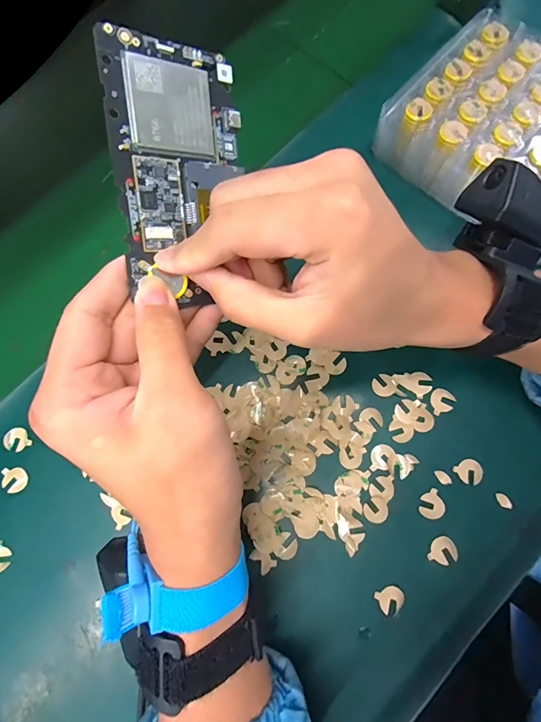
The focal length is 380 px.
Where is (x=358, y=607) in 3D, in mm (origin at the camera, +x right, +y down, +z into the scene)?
(59, 165, 253)

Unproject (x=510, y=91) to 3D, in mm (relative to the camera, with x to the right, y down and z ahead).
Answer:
(184, -206, 288)

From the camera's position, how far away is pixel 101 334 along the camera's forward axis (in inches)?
6.82

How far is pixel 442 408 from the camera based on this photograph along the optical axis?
0.280 metres

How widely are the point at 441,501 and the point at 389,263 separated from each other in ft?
0.619

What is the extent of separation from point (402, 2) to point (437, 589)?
0.526 meters

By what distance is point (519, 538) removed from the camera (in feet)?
0.842

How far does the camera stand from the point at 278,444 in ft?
0.909

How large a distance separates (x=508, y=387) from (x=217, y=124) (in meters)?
0.262

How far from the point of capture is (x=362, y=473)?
272mm

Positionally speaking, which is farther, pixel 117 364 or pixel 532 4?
pixel 532 4

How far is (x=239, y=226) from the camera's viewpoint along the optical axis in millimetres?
154

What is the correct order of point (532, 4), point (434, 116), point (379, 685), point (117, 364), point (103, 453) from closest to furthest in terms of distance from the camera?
point (103, 453) → point (117, 364) → point (379, 685) → point (434, 116) → point (532, 4)

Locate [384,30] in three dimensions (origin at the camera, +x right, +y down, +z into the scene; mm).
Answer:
(109, -316, 361)

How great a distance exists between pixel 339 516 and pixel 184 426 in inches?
6.21

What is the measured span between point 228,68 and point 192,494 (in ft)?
0.689

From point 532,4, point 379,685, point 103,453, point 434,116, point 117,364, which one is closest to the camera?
point 103,453

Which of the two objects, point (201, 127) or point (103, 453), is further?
point (201, 127)

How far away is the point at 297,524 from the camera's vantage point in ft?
0.871

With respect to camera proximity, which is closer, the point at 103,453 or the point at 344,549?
the point at 103,453

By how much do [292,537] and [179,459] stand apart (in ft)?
0.476

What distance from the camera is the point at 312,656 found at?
9.68 inches

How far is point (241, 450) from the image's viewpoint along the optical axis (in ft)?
0.915
